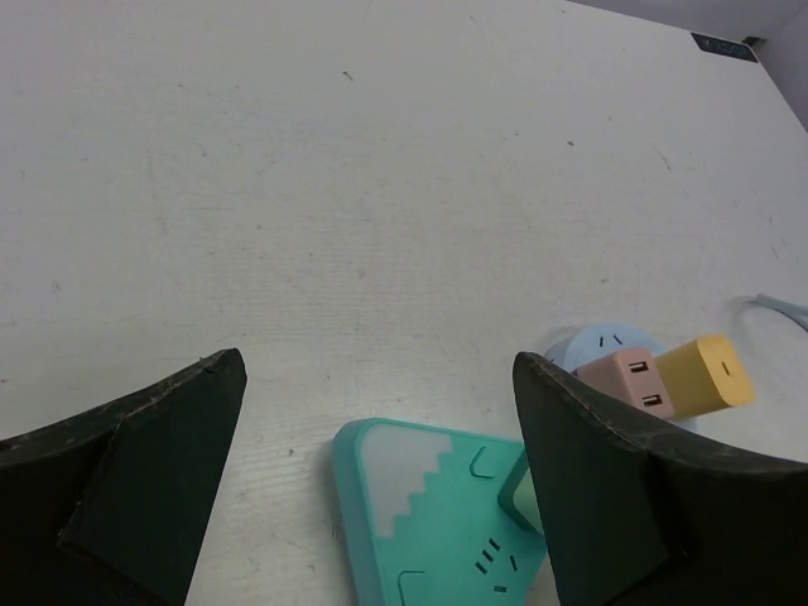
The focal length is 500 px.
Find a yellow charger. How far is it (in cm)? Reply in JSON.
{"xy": [702, 373], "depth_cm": 28.1}
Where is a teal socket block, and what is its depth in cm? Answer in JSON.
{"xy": [431, 535], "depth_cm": 22.1}
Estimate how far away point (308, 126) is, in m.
0.35
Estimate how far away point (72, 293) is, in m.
0.26
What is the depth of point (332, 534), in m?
0.25
